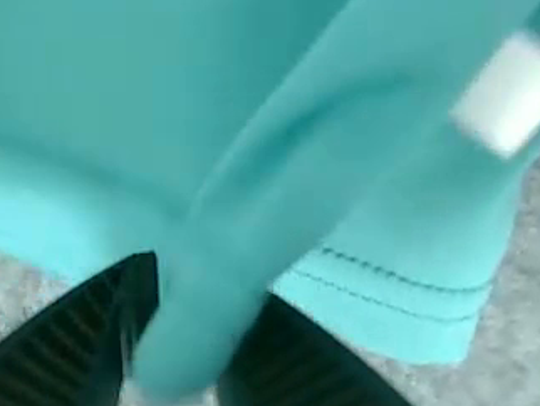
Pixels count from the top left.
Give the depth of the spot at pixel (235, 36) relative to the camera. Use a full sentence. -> From where the picture was taken, the spot at pixel (235, 36) is about 12.7 centimetres away.
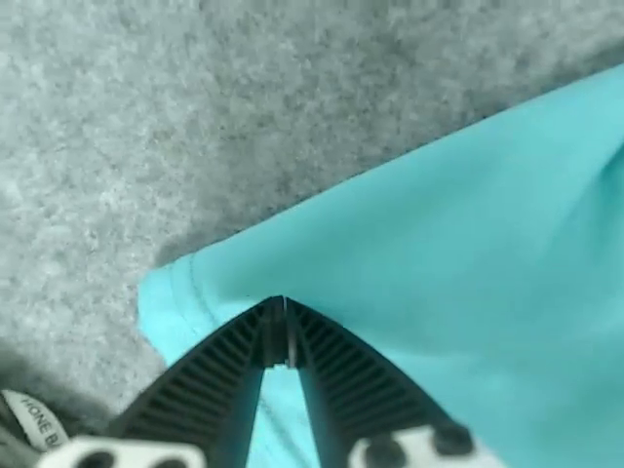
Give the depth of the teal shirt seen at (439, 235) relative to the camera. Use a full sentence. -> From where the picture was taken, the teal shirt seen at (439, 235) is about 12.0 centimetres away.
